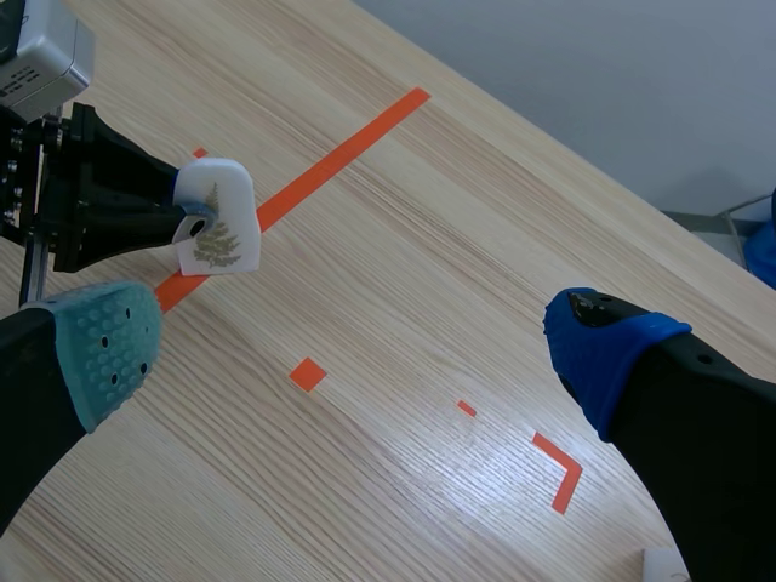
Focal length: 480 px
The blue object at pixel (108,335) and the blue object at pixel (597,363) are 0.096 metres apart.
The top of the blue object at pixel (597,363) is 0.266 metres above the work surface.
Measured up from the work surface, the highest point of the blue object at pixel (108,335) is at 0.246 metres.
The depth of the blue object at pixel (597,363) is 0.096 metres.
